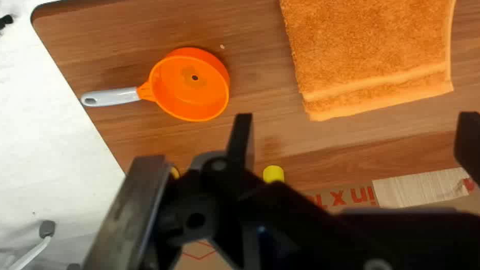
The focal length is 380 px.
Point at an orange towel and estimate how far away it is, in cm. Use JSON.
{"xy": [372, 24], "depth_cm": 40.8}
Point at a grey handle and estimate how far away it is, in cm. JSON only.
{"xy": [110, 97], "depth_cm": 45.1}
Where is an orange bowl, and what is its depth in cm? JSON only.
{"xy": [192, 93], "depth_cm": 46.1}
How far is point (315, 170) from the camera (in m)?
0.565
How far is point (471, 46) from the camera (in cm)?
44.7
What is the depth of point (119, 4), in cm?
39.8
